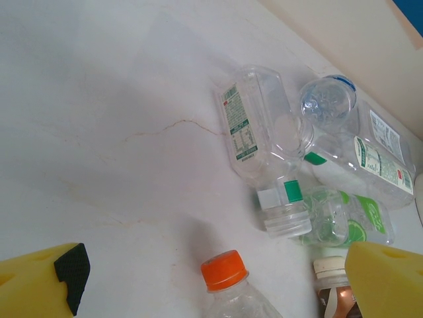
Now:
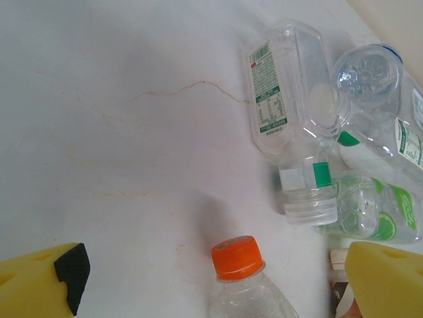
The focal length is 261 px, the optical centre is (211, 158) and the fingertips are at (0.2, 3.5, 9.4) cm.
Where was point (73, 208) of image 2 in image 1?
[77, 238]
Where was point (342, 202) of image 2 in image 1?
[316, 214]
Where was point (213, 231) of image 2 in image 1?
[202, 250]
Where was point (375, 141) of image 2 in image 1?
[340, 158]
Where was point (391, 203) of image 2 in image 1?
[358, 211]
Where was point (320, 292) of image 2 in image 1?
[307, 300]
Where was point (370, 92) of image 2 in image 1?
[330, 117]
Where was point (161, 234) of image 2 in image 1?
[155, 256]
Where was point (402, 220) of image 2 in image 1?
[371, 226]
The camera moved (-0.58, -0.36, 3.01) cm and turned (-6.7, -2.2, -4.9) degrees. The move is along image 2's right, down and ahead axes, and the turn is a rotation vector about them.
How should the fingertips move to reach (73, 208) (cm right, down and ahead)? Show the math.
Match in image 1: (77, 238)
Lens distortion: small
With the camera's turn undone = (77, 238) rotated by (6.7, 2.2, 4.9) degrees = (88, 194)
Disparity in x = 88 - 73 = 15 px
Pixels from centre = 88 - 211 = -123 px
Depth = (focal length · move right - pixels from centre · move ahead) / disparity = (261 · (-0.58) - (-123) · 3.01) / 15 = (-151.38 - (-370.23)) / 15 = 218.85 / 15 = 14.6 cm
Right of the camera ≈ -7.9 cm
Down from the camera ≈ 2.8 cm
From the fingertips = (right, down, depth) - fingertips = (-7.9, 2.8, 14.6) - (0.2, 3.5, 9.4) = (-8.1, -0.7, 5.2) cm
Between the fingers? no
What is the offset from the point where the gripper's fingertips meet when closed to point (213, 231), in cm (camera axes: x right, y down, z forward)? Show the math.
Match in image 1: (202, 250)
Lens distortion: small
With the camera's turn undone = (202, 250) rotated by (6.7, 2.2, 4.9) degrees = (206, 216)
Disparity in y = 216 - 231 = -15 px
Pixels from centre = 216 - 158 = 58 px
Depth = (focal length · move down - pixels from centre · move ahead) / disparity = (261 · (-0.36) - 58 · 3.01) / (-15) = (-93.96 - 174.58) / (-15) = -268.54 / (-15) = 17.9 cm
Right of the camera = (x - centre x) · depth / focal length = (213 - 211) · 17.9 / 261 = 0.1 cm
Down from the camera = (y - centre y) · depth / focal length = (231 - 158) · 17.9 / 261 = 5.0 cm
From the fingertips = (right, down, depth) - fingertips = (0.1, 5.0, 17.9) - (0.2, 3.5, 9.4) = (-0.1, 1.5, 8.5) cm
Between the fingers? no
